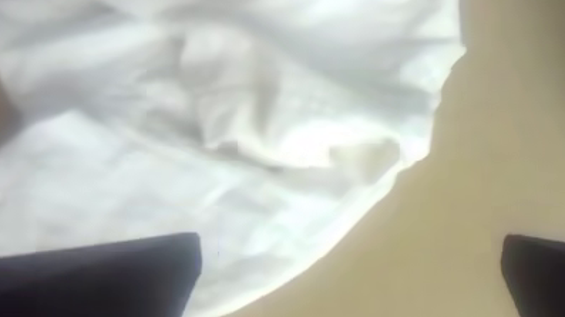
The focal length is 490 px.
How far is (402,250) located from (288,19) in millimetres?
168

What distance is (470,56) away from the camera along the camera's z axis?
34.7 centimetres

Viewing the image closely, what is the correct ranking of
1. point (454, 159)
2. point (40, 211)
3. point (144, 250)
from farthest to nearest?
point (454, 159), point (40, 211), point (144, 250)

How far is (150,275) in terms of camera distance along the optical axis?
0.088 m

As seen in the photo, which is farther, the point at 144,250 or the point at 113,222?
the point at 113,222

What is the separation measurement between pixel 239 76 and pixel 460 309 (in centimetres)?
18.3

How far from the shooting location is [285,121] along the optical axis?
0.252 m

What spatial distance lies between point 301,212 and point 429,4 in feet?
0.590

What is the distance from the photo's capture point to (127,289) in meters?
0.081

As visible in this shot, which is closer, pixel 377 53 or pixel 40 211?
pixel 40 211

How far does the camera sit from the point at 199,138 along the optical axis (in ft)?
0.980

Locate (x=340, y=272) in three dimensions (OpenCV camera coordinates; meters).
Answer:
(0.031, 0.063, 0.265)

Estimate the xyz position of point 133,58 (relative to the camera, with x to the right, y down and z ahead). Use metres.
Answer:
(-0.111, -0.071, 0.344)

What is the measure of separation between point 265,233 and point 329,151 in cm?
5.9

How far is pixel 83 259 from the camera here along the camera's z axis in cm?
7.4

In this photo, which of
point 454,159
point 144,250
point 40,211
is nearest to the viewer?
point 144,250

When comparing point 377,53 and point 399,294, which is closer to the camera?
point 399,294

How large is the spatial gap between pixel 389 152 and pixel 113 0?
241mm

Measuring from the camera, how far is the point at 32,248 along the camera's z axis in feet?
0.770

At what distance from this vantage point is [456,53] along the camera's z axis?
1.036 feet

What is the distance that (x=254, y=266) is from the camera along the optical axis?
25.9cm

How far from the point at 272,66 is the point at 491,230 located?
16.2 cm

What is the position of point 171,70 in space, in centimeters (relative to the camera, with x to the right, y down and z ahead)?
(-8.0, -6.1, 34.0)
